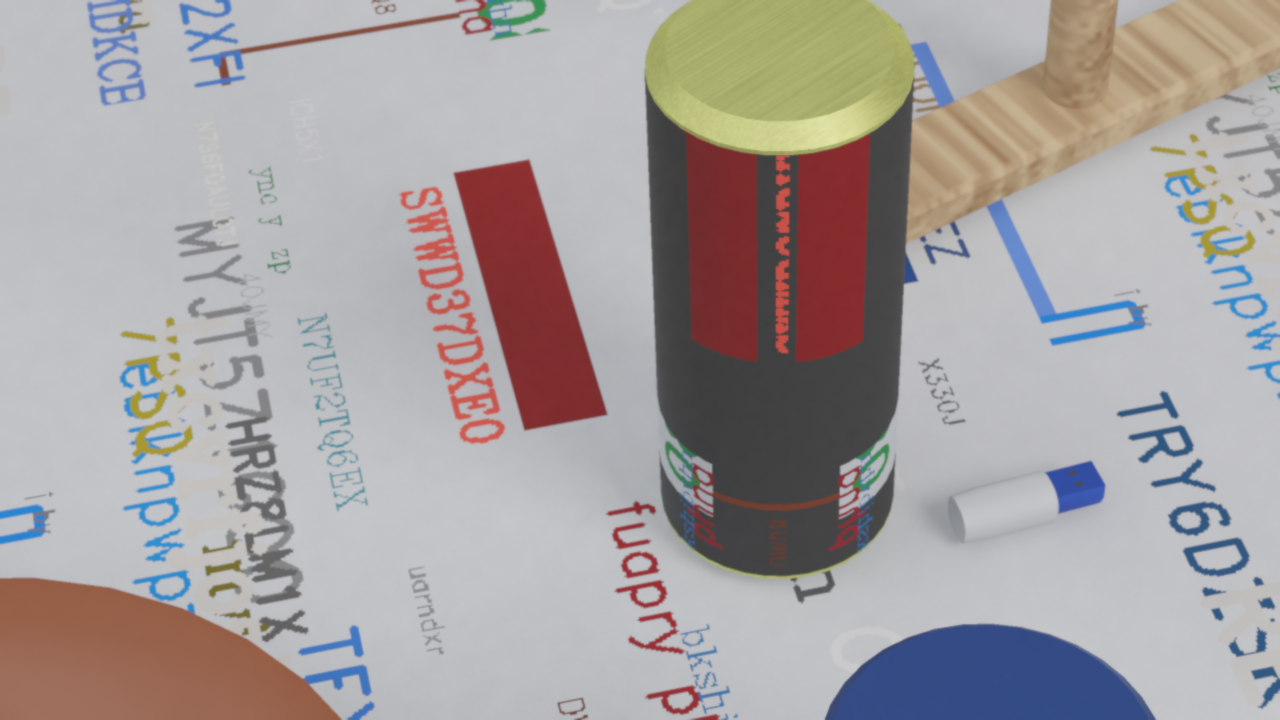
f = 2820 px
Query: Estimate the distance between the camera and the can at column 778, row 275. Reply in plain English.
Result: Depth: 22.0 inches.
Query: Find the distance between the spot at pixel column 349, row 463 and the camera. Reply in plain English.
Result: Looks like 26.0 inches.
Query: How far away from the viewer does the spot at pixel column 728, row 426 sit? Reply in plain English.
Result: That's 23.4 inches.
Query: camera to the spot at pixel column 812, row 699 longer than camera to the spot at pixel column 947, row 652? (Y/N)
Result: Y
Query: Estimate the distance between the camera and the spot at pixel column 697, row 416. Reply in plain English.
Result: About 23.6 inches from the camera.
Query: Straight-line distance, the spot at pixel column 876, row 25 to the can at column 778, row 275? Reply in plain English.
Result: About 2.1 inches, straight-line.
Query: If I'm looking through this camera, how far away is the spot at pixel column 938, row 163? Reply in plain English.
Result: 27.9 inches, roughly.
